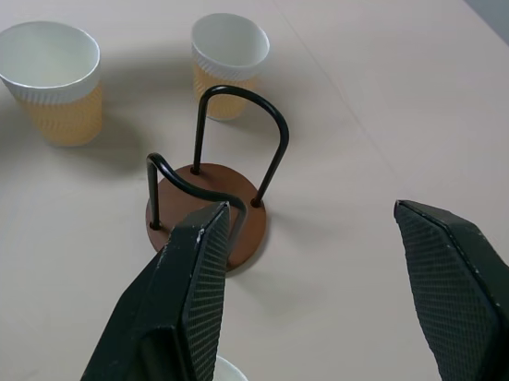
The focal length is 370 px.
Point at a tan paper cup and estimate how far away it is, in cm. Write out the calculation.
Position in the image: (45, 62)
Endpoints: (21, 105), (98, 47)
Apparent size = √((98 - 21)² + (105 - 47)²) = 96 px
Real size ≈ 7.4 cm
Depth = focal length × real size / apparent size = 370 × 7.4 / 96 = 28.5 cm
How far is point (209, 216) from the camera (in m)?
0.085
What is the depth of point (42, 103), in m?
0.277
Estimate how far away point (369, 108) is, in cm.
44.8
